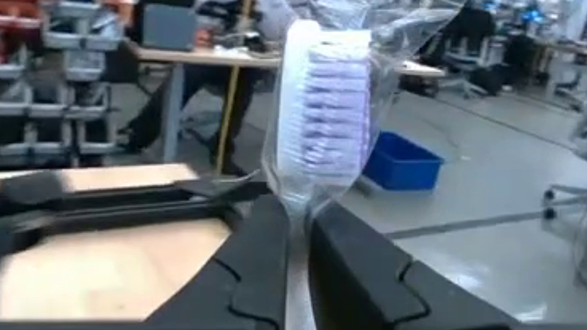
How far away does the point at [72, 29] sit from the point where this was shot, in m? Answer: About 1.967 meters.
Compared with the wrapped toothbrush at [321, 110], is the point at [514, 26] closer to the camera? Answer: No.
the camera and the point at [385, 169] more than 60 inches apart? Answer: Yes.
